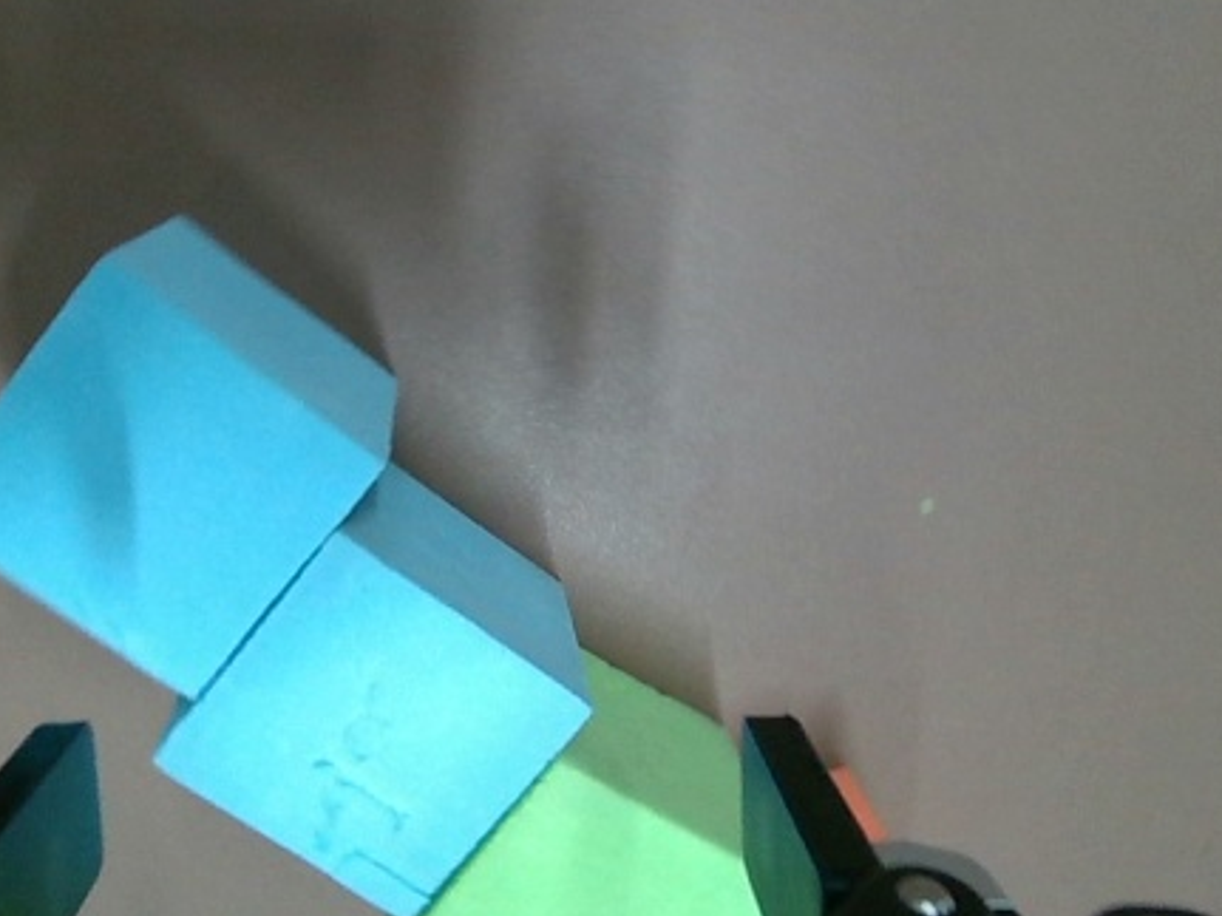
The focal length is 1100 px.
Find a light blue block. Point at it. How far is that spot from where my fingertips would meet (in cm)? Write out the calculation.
Where the fingertips would meet: at (421, 735), depth: about 16.4 cm
Light blue block: at (188, 432), depth: about 18.9 cm
Forward = object depth - fingertip depth = 18.9 - 16.4 = 2.5 cm
Right of the fingertips: about -4.2 cm
Down from the fingertips: about -4.3 cm
Total distance = sqrt(forward^2 + right^2 + down^2) = sqrt(2.5^2 + (-4.2)^2 + (-4.3)^2) = 6.5 cm
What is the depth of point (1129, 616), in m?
0.272
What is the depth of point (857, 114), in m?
0.240
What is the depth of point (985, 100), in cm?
24.2
